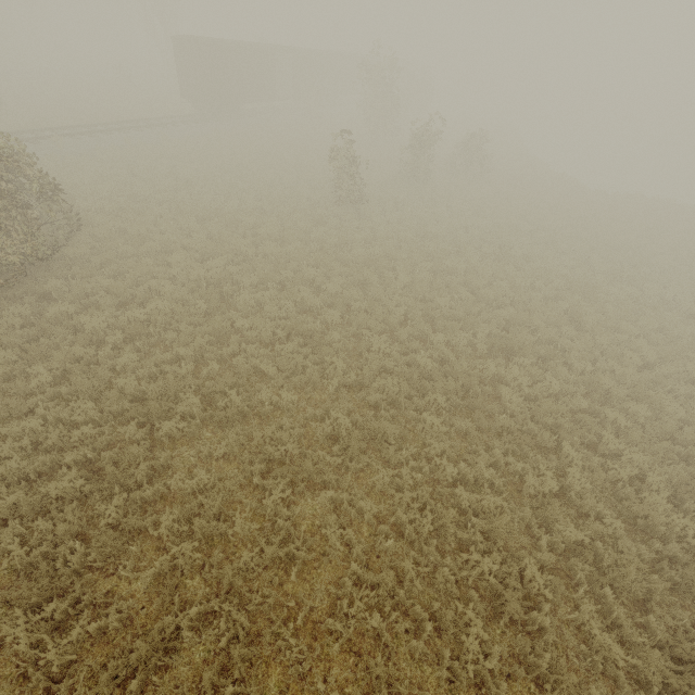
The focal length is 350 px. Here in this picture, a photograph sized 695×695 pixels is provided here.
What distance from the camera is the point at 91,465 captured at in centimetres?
680

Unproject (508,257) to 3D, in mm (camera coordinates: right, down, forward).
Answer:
(7106, -3948, 15312)

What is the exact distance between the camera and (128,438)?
7320 mm

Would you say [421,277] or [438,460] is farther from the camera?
[421,277]

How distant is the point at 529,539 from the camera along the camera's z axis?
668 centimetres

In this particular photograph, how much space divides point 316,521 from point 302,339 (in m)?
4.86

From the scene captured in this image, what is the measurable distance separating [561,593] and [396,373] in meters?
5.33

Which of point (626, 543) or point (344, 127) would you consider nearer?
point (626, 543)

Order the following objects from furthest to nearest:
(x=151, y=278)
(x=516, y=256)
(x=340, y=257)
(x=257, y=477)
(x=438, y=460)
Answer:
(x=516, y=256), (x=340, y=257), (x=151, y=278), (x=438, y=460), (x=257, y=477)

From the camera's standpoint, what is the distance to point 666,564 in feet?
21.1

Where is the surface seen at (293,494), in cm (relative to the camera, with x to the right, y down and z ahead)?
(-106, 290, 685)

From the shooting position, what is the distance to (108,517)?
6.11m

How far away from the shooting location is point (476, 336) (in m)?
11.3

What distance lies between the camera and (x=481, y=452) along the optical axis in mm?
7777

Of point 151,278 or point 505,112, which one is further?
point 505,112

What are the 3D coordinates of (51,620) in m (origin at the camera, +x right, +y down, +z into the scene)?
(-4.29, 3.96, 5.04)

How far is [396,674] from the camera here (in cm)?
496

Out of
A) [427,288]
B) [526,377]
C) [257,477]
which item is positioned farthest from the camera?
[427,288]

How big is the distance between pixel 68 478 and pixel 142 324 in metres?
5.01

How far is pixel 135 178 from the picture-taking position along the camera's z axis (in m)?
17.4
